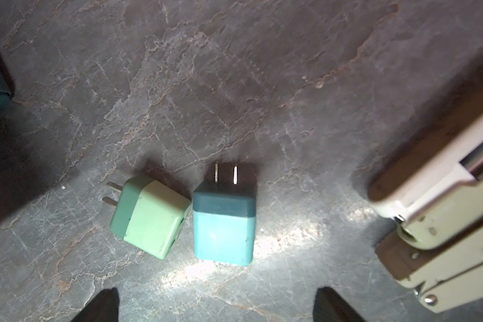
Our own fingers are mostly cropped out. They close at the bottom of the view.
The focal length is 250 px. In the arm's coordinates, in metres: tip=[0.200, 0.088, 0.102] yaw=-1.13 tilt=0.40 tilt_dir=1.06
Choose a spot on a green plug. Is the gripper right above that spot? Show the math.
Green plug: pixel (150, 213)
Going straight down, the gripper lands at: (239, 231)
Gap right in the picture ≈ -0.061 m
Gap up in the picture ≈ 0.006 m
Picture right, in the arm's axes = (cos(yaw), sin(yaw)) = (cos(-1.13), sin(-1.13)) = (0.427, -0.904)
Picture up, in the arm's axes = (-sin(yaw), cos(yaw)) = (0.904, 0.427)
Move = gap right × picture right + gap up × picture up = -0.061 × (0.427, -0.904) + 0.006 × (0.904, 0.427) = (-0.021, 0.058) m
Goal = tip + move = (0.200, 0.088) + (-0.021, 0.058) = (0.179, 0.146) m
Distance to move = √((-0.021)² + 0.058²) = 0.062 m
Lined up (within 0.02 m)? 0.062 ≥ 0.02, so no
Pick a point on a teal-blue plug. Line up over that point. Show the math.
Teal-blue plug: pixel (223, 204)
Going straight down, the gripper lands at: (239, 231)
Gap right in the picture ≈ -0.012 m
Gap up in the picture ≈ 0.015 m
Picture right, in the arm's axes = (cos(yaw), sin(yaw)) = (cos(-1.13), sin(-1.13)) = (0.427, -0.904)
Picture up, in the arm's axes = (-sin(yaw), cos(yaw)) = (0.904, 0.427)
Move = gap right × picture right + gap up × picture up = -0.012 × (0.427, -0.904) + 0.015 × (0.904, 0.427) = (0.008, 0.017) m
Goal = tip + move = (0.200, 0.088) + (0.008, 0.017) = (0.208, 0.105) m
Distance to move = √(0.008² + 0.017²) = 0.019 m
Lined up already (within 0.02 m)? 0.019 < 0.02, so yes
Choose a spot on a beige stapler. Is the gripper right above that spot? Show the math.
Beige stapler: pixel (480, 194)
Going straight down, the gripper lands at: (239, 231)
Gap right in the picture ≈ 0.121 m
Gap up in the picture ≈ 0.030 m
Picture right, in the arm's axes = (cos(yaw), sin(yaw)) = (cos(-1.13), sin(-1.13)) = (0.427, -0.904)
Picture up, in the arm's axes = (-sin(yaw), cos(yaw)) = (0.904, 0.427)
Move = gap right × picture right + gap up × picture up = 0.121 × (0.427, -0.904) + 0.030 × (0.904, 0.427) = (0.079, -0.097) m
Goal = tip + move = (0.200, 0.088) + (0.079, -0.097) = (0.279, -0.009) m
Distance to move = √(0.079² + (-0.097)²) = 0.125 m
Lined up (within 0.02 m)? 0.125 ≥ 0.02, so no
